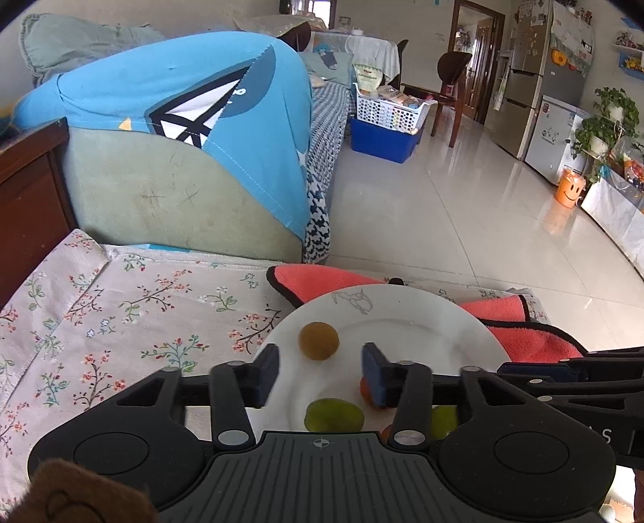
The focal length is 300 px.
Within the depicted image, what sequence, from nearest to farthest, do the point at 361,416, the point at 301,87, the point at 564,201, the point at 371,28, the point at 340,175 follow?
the point at 361,416 → the point at 301,87 → the point at 340,175 → the point at 564,201 → the point at 371,28

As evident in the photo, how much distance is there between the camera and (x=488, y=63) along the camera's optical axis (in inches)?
123.47

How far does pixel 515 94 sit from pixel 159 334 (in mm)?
3401

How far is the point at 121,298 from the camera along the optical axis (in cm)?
25.9

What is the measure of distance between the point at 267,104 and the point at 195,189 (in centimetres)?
11.5

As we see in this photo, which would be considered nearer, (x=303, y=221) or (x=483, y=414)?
(x=483, y=414)

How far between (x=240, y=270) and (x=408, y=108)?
1.424 m

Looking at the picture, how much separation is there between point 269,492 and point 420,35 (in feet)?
16.013

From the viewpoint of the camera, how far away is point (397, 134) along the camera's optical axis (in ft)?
4.756

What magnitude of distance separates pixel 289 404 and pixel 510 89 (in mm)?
3493

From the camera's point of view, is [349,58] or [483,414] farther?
[349,58]

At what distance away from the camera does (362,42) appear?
1.690 meters

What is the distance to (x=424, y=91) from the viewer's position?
1.694 m

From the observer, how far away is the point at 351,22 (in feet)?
10.143

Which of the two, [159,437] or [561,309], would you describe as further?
[561,309]

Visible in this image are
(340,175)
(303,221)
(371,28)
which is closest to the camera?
(303,221)

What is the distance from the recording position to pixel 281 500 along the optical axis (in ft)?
0.140

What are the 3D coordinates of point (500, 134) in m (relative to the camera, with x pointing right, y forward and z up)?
(1.934, 2.585, 1.565)

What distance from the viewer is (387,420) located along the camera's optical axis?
0.184m

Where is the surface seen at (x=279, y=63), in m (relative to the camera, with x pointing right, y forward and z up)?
(-0.038, 0.209, 0.185)

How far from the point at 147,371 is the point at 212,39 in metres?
0.293

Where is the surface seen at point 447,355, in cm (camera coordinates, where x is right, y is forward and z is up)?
(9.8, 21.8, -6.0)

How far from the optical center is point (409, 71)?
3393mm
